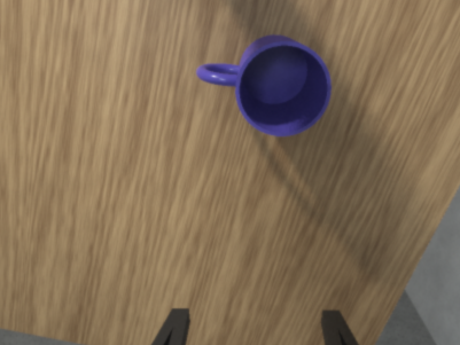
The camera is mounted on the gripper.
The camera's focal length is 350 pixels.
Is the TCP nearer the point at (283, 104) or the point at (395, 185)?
the point at (283, 104)

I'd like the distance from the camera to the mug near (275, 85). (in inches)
Approximately 14.6 in.

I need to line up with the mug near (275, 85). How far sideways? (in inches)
Looks like 0.8 in to the right.

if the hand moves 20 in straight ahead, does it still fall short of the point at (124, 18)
No.

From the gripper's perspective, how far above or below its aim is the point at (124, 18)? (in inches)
You need 2.0 in up.

